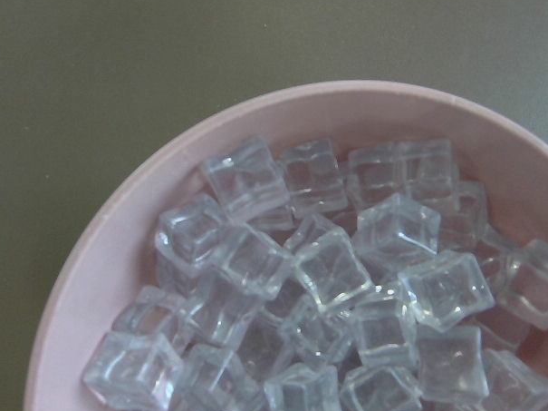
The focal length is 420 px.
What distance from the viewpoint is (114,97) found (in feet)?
0.750

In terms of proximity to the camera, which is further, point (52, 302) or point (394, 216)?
point (394, 216)

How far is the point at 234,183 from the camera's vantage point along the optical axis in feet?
0.516

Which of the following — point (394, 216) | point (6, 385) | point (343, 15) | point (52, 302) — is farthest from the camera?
point (343, 15)

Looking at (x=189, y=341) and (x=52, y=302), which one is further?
(x=189, y=341)

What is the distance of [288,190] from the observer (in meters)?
0.163

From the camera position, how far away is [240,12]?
0.239 m

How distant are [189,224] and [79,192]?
9.4 cm

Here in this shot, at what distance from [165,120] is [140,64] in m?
0.034

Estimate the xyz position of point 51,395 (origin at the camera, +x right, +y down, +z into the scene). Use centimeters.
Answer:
(-7.3, 6.2, 13.7)

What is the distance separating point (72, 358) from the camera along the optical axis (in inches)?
5.80

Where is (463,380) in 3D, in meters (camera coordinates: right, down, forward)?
(0.070, 0.064, 0.154)

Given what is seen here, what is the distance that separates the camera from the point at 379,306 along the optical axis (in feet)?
0.512

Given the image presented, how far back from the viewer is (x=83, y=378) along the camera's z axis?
15.3 centimetres

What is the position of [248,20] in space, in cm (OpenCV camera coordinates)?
(-1.4, -10.6, 23.9)

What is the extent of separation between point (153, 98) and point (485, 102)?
192mm

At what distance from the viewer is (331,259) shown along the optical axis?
0.158m

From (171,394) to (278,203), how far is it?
87 millimetres

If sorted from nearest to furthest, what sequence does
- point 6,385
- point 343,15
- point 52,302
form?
point 52,302, point 6,385, point 343,15

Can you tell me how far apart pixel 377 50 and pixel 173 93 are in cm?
12.0

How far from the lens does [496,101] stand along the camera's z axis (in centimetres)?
24.7

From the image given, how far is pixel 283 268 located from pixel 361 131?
60 millimetres
